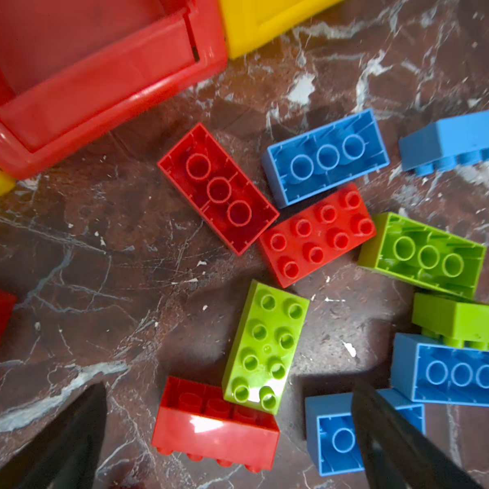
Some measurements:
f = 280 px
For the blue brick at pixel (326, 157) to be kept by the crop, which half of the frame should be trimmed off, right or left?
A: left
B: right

A

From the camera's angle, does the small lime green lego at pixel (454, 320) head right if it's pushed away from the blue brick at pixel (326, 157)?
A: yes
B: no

A

